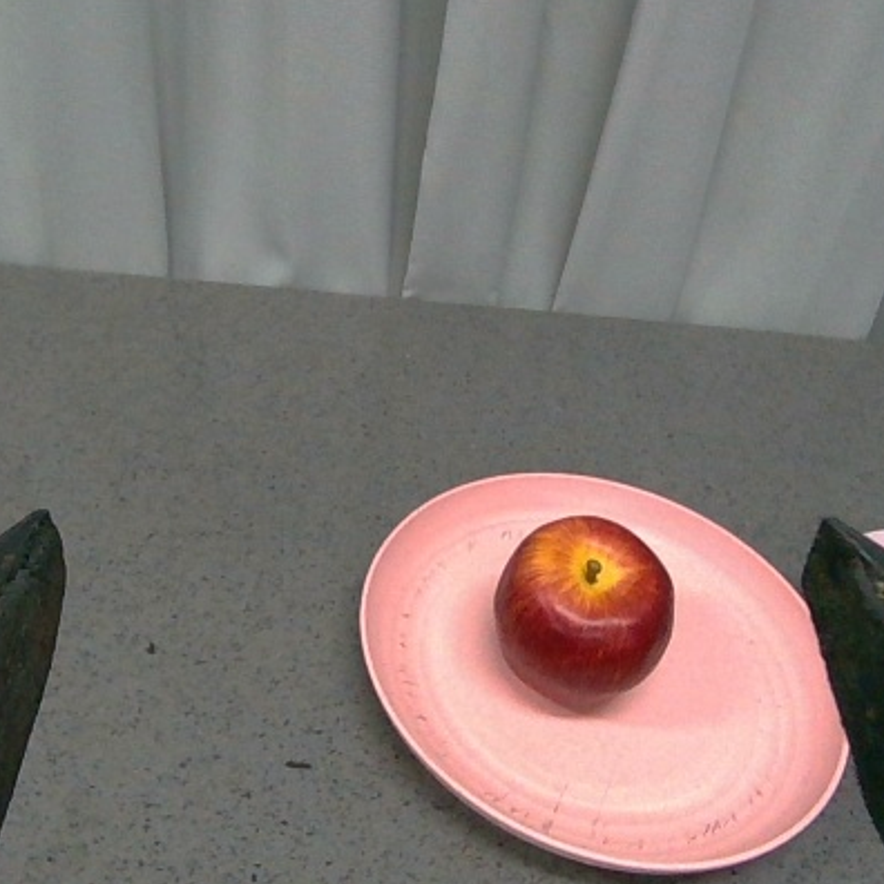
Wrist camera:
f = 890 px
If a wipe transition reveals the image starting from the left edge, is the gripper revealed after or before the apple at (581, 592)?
before
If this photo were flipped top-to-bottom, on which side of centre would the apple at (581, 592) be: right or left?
right
